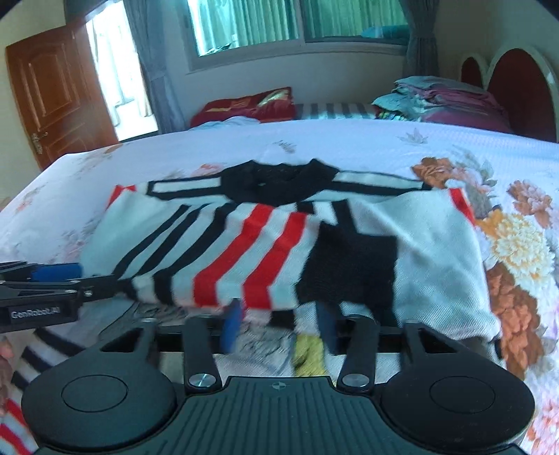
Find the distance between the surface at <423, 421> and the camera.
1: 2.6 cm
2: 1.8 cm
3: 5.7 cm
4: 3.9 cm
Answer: 4
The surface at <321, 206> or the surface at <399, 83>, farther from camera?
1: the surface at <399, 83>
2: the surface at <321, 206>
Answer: 1
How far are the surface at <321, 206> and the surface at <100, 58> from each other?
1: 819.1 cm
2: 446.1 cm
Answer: 2
